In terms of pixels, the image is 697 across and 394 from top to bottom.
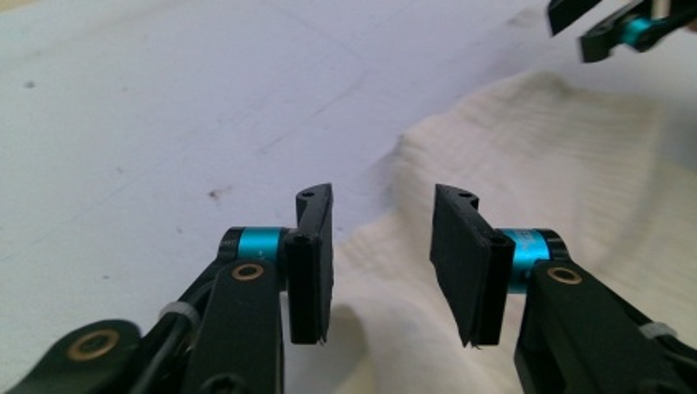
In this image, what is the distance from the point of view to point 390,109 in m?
0.260

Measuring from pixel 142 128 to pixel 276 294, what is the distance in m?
0.208

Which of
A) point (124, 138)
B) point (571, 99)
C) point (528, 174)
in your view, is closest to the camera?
point (124, 138)

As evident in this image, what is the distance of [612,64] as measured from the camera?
0.326 metres

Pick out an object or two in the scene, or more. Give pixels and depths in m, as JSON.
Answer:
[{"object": "cloth", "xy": [535, 164], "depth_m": 0.245}]

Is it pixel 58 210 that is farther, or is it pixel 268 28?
pixel 268 28

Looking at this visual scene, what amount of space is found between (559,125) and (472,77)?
0.076 m

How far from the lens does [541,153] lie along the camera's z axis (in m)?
0.252

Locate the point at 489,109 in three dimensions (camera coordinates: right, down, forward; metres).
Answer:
(0.107, -0.067, 0.272)

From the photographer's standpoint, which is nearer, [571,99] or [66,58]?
[66,58]

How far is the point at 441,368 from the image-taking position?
16.6 cm

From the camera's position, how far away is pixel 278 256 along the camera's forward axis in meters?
0.080

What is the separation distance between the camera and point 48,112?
223 millimetres

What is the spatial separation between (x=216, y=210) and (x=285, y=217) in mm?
38

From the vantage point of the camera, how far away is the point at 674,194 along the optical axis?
0.805 ft

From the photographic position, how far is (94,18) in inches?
11.03

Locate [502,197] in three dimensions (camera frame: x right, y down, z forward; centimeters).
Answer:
(9.7, 0.0, 22.6)

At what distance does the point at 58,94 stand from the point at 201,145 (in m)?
0.106
